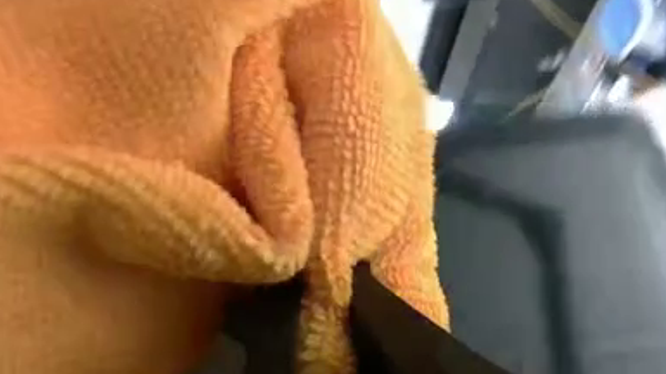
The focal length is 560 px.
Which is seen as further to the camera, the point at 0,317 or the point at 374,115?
the point at 374,115

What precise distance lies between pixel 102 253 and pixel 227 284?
21 mm

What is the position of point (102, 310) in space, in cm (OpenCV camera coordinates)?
(-3.7, 2.0, 8.7)

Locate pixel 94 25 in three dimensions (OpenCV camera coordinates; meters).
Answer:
(-0.044, -0.030, 0.099)

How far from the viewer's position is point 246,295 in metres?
0.092

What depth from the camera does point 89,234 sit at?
8.4 cm

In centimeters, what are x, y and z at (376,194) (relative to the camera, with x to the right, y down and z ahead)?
(0.7, 0.1, 10.0)

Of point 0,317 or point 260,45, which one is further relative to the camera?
point 260,45

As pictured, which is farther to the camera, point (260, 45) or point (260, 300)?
point (260, 45)

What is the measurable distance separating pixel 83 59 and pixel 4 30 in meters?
0.016

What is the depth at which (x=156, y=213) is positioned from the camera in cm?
8.2

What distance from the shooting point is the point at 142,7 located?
0.101 m

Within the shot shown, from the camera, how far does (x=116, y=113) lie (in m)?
0.098

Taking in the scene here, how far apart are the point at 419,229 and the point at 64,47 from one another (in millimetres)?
74

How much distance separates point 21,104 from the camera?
0.095 meters

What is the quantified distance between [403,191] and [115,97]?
5.6 centimetres

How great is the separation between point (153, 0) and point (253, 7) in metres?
0.019

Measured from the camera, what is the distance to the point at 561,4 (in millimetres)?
2776

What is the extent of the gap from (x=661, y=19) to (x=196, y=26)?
3.168m

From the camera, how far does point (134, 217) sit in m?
0.082

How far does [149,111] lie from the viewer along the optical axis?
9.8 centimetres
